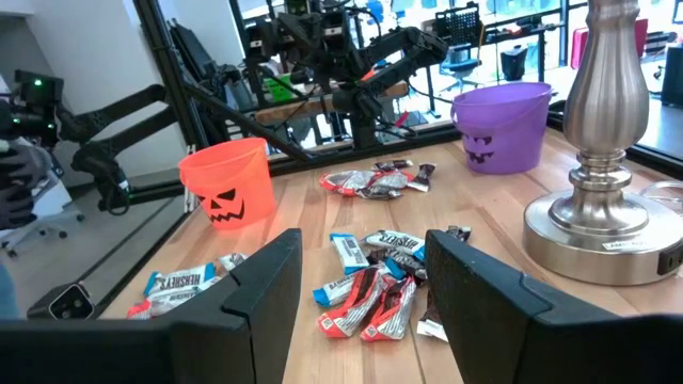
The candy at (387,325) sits 0.207 m from the gripper's fingertips.
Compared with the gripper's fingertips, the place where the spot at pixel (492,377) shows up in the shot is lower.
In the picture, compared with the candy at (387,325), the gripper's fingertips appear higher.
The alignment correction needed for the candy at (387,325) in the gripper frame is 0.029 m to the right and 0.153 m down.
